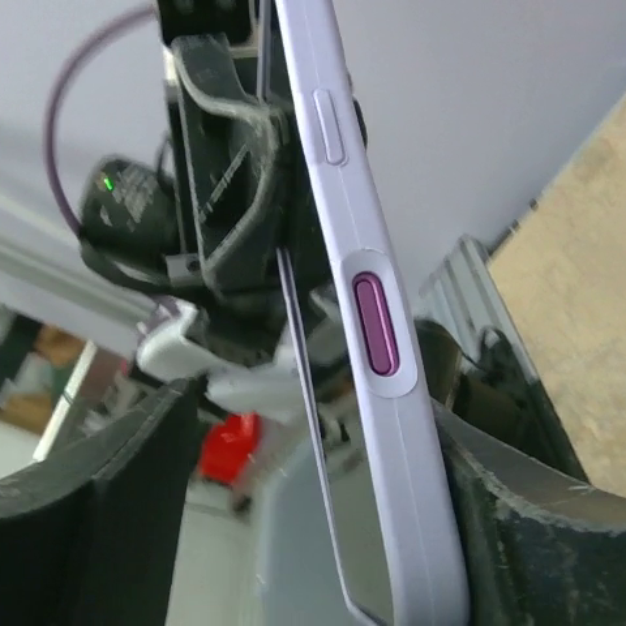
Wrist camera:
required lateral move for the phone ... Right.
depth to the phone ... 86 millimetres.
